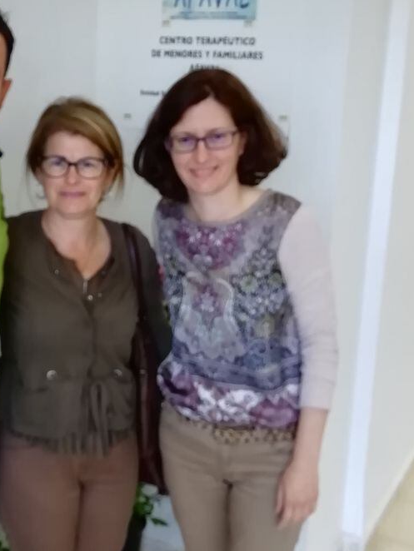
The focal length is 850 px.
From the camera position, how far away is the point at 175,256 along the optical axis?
1688 mm

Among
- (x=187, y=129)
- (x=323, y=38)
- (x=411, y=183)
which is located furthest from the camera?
(x=411, y=183)

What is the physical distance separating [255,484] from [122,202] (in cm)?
107

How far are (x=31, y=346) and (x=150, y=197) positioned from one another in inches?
38.9

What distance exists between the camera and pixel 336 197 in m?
2.21

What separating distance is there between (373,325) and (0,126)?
125 cm

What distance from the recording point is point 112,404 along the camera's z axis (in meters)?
1.65

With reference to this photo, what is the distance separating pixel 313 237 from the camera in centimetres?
161

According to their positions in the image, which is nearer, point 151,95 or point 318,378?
point 318,378

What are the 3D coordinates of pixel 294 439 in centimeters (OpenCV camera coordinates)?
(17, 32, 167)

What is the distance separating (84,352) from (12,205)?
2.33 ft

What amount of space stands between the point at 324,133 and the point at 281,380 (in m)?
0.77

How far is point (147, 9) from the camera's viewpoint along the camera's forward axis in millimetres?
2383

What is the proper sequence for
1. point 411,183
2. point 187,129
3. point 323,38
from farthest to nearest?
point 411,183
point 323,38
point 187,129

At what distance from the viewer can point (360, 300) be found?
101 inches

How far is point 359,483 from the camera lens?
2.74m

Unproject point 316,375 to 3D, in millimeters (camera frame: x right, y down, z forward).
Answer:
(201, 187, 1616)

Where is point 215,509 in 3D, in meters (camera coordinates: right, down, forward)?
(0.02, 0.48, 1.75)

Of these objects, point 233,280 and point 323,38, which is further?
point 323,38

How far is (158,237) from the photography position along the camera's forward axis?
1740mm

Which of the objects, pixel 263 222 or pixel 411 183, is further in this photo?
pixel 411 183

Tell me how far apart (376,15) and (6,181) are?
3.49 ft

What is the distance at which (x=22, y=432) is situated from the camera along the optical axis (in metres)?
1.61
